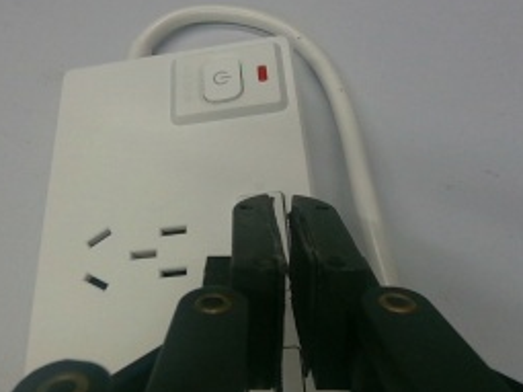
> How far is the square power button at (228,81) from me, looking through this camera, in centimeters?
It's 14.8 cm away.
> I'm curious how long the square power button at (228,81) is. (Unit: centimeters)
3.8 cm.
